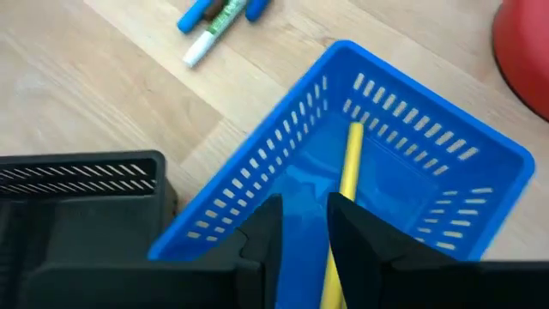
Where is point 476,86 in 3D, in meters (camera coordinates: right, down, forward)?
(0.144, -0.050, 0.197)

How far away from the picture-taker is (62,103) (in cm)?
22.3

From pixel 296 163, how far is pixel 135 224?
0.119m

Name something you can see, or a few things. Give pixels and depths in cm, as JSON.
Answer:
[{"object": "yellow marker", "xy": [351, 161], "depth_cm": 17.7}, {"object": "blue tray", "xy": [403, 175], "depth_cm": 18.3}]

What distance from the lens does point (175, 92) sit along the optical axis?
21.8 centimetres

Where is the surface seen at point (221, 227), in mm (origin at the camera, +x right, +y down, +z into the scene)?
(-32, 43, 166)

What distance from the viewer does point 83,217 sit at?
0.195 meters

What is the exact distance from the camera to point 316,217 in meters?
0.181

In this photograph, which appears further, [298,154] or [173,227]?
[298,154]

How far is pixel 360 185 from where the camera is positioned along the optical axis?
18.4 centimetres

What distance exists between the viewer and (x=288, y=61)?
216mm

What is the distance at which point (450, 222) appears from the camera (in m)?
0.147

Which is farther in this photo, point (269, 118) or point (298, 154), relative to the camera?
point (298, 154)

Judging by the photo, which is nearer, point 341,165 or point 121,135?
point 341,165

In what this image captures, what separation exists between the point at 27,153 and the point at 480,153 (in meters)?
0.307

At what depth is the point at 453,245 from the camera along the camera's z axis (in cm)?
13.2

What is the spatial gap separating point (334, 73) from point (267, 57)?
75 millimetres

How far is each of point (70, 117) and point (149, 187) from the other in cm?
10.4
